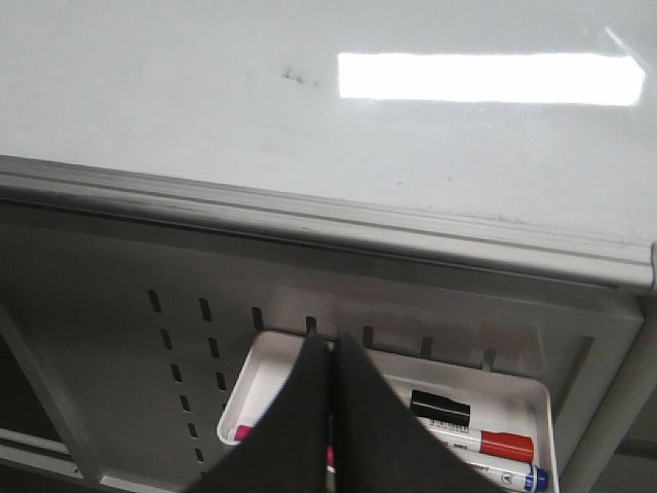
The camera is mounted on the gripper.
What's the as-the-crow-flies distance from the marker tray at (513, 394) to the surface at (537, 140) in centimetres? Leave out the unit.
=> 19.1
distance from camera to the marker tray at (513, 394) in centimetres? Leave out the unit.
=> 34.4
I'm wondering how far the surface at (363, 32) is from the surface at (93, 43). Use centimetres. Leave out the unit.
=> 14.3
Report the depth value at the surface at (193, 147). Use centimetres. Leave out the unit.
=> 25.1
